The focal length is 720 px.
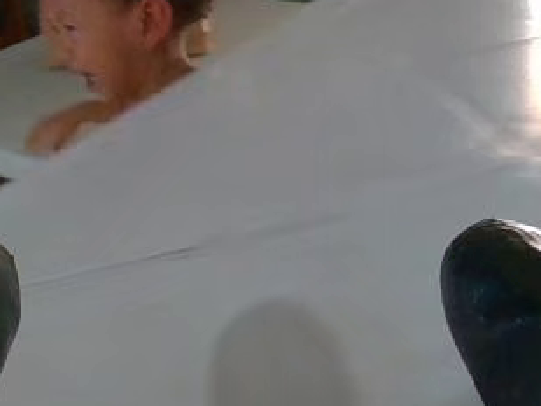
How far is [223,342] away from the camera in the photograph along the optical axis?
0.598 feet

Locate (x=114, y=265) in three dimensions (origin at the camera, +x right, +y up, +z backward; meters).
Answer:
(-0.048, -0.019, -0.216)

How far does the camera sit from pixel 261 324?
0.19 m

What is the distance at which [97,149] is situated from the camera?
0.30 metres

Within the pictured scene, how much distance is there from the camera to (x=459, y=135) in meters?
0.28

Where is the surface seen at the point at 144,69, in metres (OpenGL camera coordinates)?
(-0.137, 0.143, -0.764)

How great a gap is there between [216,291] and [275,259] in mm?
22

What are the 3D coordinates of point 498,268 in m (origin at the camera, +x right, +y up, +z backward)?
(0.028, -0.008, -0.093)

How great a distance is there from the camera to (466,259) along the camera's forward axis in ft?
0.33

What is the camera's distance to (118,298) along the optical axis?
201 mm

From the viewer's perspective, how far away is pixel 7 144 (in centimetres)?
91.7

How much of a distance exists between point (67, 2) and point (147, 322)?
24.40 inches

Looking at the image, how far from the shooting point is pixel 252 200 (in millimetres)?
246

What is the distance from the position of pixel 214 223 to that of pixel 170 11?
0.55m

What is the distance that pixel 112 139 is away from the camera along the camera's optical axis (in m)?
0.31
